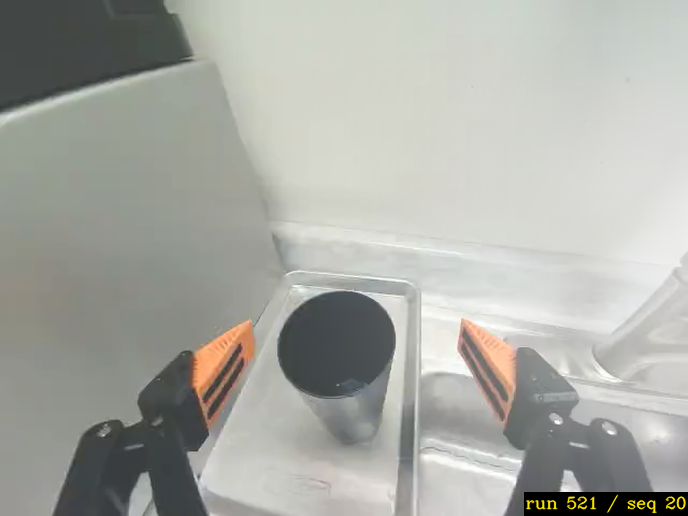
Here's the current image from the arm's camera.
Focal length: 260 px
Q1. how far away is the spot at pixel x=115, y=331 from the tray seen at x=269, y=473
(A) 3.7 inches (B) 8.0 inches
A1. (B)

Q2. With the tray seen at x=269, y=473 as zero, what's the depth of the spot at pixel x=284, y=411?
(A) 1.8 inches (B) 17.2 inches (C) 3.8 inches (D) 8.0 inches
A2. (A)

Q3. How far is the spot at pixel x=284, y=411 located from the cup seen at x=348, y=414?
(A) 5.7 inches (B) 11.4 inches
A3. (A)

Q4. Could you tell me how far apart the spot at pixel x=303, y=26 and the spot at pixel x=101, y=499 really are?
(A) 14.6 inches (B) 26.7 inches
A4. (A)

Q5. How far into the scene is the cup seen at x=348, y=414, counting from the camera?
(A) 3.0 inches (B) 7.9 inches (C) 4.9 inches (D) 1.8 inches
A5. (B)

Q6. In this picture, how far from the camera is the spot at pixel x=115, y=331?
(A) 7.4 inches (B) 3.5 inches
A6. (A)

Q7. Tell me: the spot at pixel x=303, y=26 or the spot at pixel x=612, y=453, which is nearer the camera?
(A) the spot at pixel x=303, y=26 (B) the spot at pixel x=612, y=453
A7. (B)

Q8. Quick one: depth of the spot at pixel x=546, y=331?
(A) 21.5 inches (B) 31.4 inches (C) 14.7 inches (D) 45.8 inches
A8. (C)

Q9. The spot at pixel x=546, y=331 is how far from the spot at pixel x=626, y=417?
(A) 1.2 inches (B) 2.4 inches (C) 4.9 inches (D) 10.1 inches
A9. (C)

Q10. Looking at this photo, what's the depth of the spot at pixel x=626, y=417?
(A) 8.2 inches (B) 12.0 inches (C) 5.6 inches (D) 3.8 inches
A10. (B)

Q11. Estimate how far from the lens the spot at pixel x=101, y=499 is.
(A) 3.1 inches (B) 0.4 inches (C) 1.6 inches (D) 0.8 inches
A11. (A)

